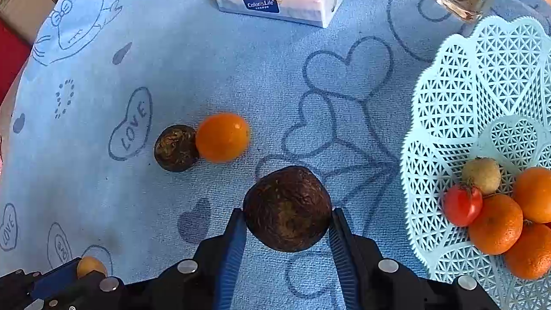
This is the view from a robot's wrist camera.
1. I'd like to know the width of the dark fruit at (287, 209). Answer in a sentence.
That'd be about 38 millimetres.
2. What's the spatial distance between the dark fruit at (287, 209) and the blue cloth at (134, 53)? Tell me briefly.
~290 millimetres
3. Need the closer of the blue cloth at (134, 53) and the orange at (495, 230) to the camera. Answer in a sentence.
The closer one is the orange.
